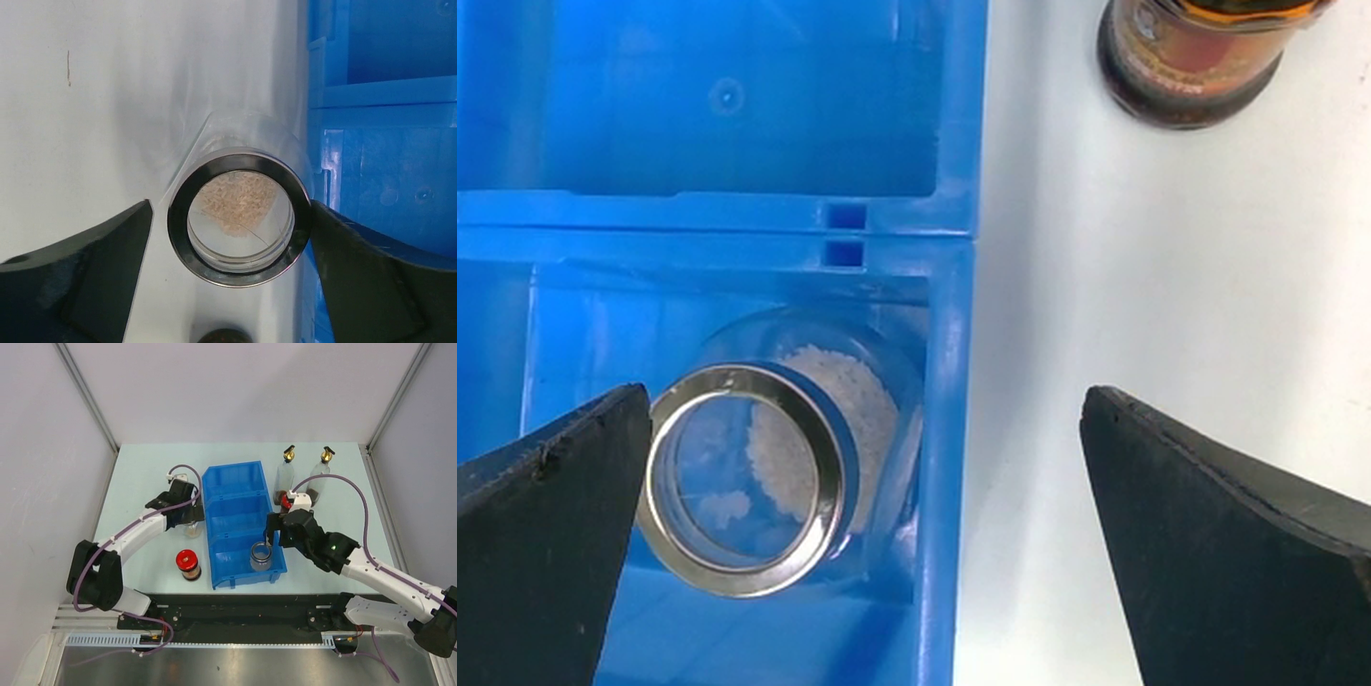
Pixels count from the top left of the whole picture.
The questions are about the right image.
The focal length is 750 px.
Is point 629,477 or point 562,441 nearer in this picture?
point 562,441

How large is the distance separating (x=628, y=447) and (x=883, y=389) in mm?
121

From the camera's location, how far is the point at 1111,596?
303 mm

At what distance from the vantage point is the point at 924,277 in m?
0.20

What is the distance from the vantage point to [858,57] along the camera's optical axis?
320 millimetres

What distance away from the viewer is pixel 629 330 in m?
0.34

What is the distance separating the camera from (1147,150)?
301 millimetres

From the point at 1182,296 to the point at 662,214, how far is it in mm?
198

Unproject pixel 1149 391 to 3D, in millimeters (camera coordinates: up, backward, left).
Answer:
(-19, -301, -92)

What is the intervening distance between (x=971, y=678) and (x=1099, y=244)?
185mm

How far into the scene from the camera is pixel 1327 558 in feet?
0.24

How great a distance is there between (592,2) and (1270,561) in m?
0.37

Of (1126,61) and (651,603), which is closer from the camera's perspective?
(1126,61)

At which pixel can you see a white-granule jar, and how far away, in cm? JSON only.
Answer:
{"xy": [756, 475], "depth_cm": 22.0}

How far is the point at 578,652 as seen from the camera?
0.11 m

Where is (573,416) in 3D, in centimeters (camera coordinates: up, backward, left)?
(-1.2, -12.1, 5.7)

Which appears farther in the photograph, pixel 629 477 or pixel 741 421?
pixel 741 421

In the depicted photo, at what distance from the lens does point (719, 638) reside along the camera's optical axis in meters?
0.26
